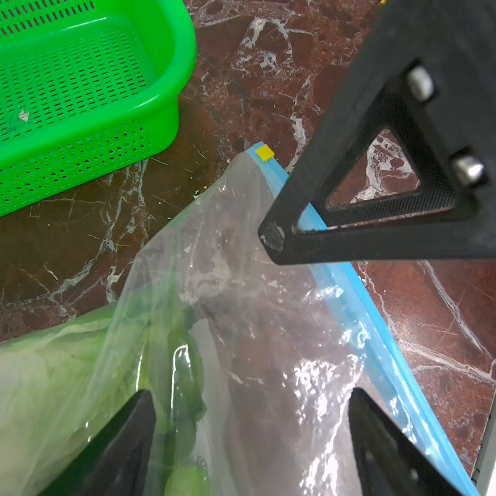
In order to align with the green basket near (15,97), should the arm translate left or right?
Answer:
It's left for the green basket near (15,97).
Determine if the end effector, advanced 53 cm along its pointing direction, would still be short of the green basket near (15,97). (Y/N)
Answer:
N.
